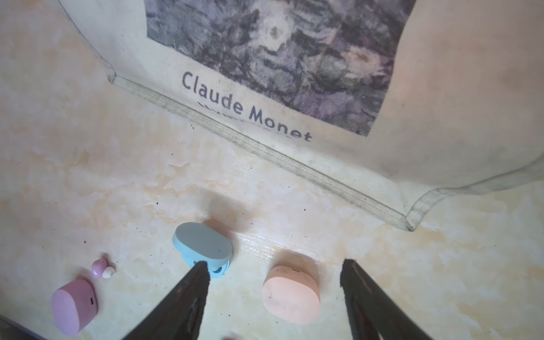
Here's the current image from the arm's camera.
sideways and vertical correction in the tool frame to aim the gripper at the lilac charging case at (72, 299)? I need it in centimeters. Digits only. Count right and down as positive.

(-25.5, 16.2)

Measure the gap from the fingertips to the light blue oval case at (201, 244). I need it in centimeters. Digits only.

11.7

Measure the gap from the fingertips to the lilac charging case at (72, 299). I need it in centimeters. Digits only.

31.2

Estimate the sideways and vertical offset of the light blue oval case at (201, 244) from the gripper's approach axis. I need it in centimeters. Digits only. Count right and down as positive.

(-7.2, 6.1)

